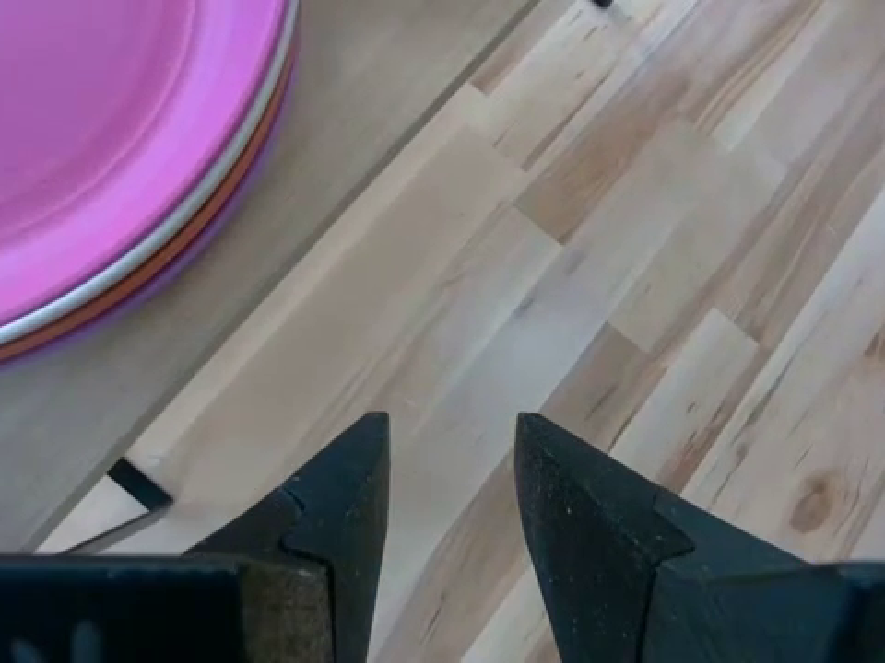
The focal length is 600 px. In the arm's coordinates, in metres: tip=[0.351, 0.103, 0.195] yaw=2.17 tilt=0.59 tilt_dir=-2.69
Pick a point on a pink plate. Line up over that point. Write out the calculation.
Pink plate: at (26, 120)
Spot straight below the gripper: (389, 466)
Offset right in the picture ≈ -0.100 m
Offset up in the picture ≈ 0.078 m
Picture right, in the arm's axes = (cos(yaw), sin(yaw)) = (cos(2.17), sin(2.17)) = (-0.564, 0.826)
Picture up, in the arm's axes = (-sin(yaw), cos(yaw)) = (-0.826, -0.564)
Move = offset right · picture right + offset up · picture up = -0.100 · (-0.564, 0.826) + 0.078 · (-0.826, -0.564) = (-0.008, -0.127) m
Target = tip + move = (0.351, 0.103) + (-0.008, -0.127) = (0.343, -0.024) m
Length of the move = √((-0.008)² + (-0.127)²) = 0.127 m
Lined up to begin with (within 0.02 m)? 0.127 ≥ 0.02, so no
